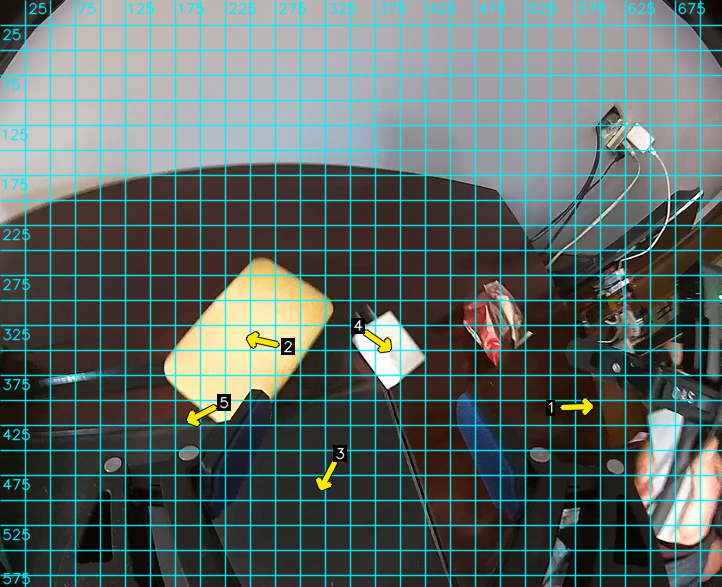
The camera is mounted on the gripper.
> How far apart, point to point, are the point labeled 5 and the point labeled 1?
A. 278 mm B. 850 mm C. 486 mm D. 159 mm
C
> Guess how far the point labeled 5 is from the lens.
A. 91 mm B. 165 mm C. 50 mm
B
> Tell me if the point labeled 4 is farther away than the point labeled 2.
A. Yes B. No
A
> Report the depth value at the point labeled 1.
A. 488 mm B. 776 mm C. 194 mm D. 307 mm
D
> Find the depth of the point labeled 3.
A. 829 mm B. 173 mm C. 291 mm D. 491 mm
B
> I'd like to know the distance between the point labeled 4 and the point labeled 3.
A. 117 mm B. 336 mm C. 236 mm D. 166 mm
A
